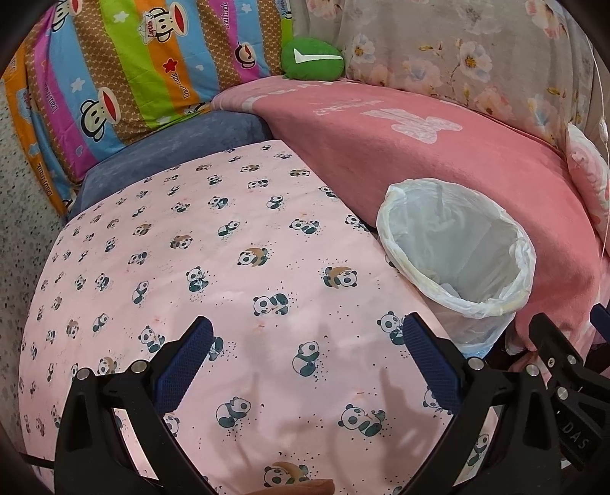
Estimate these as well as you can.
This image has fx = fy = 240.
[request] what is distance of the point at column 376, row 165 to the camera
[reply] Its depth is about 480 millimeters.
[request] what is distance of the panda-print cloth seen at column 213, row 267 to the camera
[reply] Its depth is about 261 millimeters.
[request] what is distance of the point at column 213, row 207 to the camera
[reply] Its depth is about 344 millimeters.
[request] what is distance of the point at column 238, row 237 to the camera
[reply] Its depth is about 294 millimeters.
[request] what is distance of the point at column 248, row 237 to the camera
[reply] Its depth is about 293 millimeters.
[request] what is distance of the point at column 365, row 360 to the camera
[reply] Its depth is about 180 millimeters.
